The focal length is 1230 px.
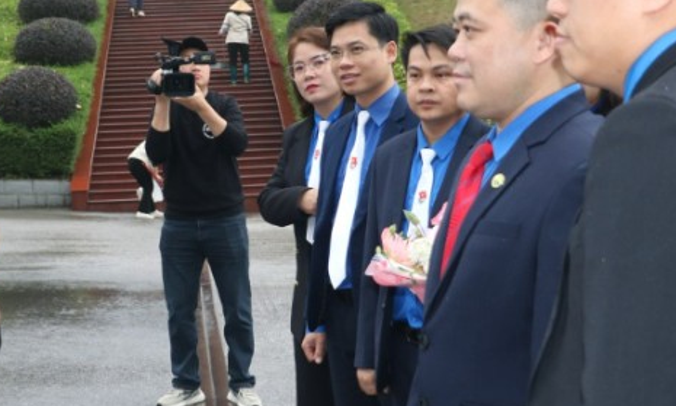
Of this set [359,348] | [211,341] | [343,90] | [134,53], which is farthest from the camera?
[134,53]

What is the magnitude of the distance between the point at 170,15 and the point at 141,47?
7.99 feet

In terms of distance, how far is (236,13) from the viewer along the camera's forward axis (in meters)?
20.8

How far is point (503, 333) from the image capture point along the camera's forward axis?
286 cm

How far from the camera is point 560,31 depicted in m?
2.27

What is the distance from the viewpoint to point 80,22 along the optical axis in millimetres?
22675

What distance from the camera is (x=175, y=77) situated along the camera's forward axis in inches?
255

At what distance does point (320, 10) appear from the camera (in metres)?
21.1

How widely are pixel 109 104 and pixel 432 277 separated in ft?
59.6

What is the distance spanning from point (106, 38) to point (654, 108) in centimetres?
2224

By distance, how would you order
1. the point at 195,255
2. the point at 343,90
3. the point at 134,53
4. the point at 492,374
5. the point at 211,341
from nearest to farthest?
1. the point at 492,374
2. the point at 343,90
3. the point at 195,255
4. the point at 211,341
5. the point at 134,53

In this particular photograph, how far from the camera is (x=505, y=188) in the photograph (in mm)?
2877

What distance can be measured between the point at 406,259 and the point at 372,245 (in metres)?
0.65

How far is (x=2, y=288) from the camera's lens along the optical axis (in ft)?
36.1

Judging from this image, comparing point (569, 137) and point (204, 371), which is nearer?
point (569, 137)

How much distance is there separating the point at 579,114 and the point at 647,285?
1.20 meters

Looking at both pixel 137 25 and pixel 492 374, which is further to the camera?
pixel 137 25

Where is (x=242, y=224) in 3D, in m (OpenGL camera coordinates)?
(-0.56, -0.13, -7.16)

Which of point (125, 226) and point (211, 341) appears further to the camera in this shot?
point (125, 226)

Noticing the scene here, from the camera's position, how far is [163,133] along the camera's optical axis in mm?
6864

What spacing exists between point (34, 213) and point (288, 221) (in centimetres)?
1222

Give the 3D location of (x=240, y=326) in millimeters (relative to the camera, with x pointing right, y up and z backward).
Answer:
(-567, -718, -7176)

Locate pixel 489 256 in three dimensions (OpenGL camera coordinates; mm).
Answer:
(343, -122, -2829)
